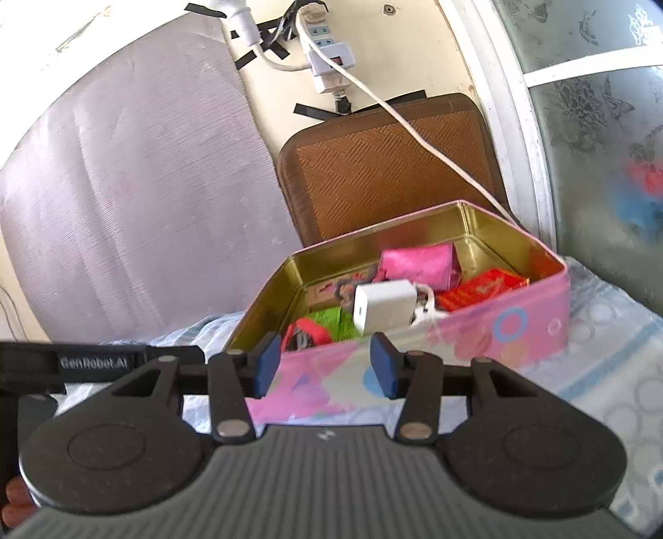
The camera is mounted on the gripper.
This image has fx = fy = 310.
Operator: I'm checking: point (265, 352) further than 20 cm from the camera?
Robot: nope
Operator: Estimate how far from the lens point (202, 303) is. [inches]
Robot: 21.9 in
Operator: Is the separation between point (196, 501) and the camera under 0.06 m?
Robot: yep
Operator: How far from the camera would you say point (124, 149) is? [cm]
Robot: 45.1 cm
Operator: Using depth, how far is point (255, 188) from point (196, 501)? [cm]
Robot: 49.0 cm
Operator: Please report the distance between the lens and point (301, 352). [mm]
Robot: 217 mm
